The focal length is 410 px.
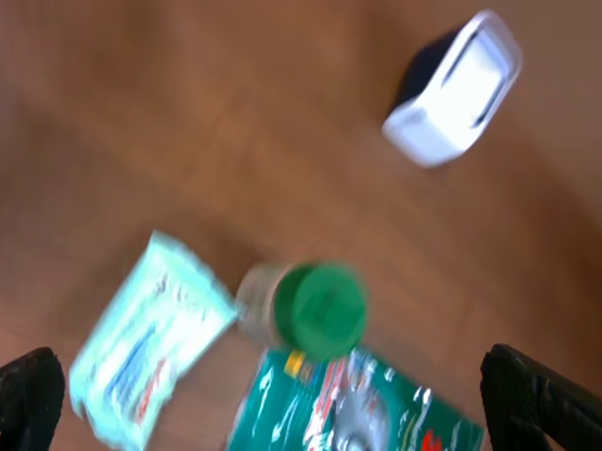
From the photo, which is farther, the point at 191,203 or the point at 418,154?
the point at 418,154

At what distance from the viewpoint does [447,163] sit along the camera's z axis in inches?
20.11

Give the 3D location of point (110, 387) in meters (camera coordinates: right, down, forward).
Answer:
(-0.113, 0.097, 0.234)

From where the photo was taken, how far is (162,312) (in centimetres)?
25.8

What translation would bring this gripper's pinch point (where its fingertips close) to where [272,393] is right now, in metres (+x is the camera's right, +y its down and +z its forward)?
(-0.016, 0.102, 0.232)

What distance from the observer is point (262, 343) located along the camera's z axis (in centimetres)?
32.1

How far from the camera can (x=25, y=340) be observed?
0.24 meters

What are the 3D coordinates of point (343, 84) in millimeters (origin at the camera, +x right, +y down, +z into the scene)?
(42, -145, 421)

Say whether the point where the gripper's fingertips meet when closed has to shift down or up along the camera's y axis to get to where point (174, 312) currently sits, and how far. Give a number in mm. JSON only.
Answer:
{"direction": "down", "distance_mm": 23}

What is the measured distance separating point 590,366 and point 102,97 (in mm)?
799

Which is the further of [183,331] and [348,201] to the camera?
[348,201]

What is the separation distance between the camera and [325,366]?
1.159ft

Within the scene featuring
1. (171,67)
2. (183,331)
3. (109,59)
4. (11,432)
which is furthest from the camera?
(171,67)

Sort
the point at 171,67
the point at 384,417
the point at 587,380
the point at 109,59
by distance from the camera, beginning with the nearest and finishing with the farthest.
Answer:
the point at 109,59
the point at 171,67
the point at 384,417
the point at 587,380

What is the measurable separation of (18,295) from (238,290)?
0.15 m

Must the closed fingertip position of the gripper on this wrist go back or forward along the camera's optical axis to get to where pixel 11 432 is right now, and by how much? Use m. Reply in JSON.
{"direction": "back", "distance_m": 0.022}

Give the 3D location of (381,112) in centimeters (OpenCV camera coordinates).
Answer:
(8.8, -12.4, 45.1)

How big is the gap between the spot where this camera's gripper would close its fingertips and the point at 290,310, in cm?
16.4

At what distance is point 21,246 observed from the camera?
0.24 metres

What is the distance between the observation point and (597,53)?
0.50 metres

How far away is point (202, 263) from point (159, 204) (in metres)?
0.06

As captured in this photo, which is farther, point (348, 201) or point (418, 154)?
point (418, 154)

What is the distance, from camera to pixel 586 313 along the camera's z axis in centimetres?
69.7

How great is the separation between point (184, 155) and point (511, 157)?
1.613 ft

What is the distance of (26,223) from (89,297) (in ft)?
0.20

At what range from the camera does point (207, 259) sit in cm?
31.3

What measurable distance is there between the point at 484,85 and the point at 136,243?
0.38 meters
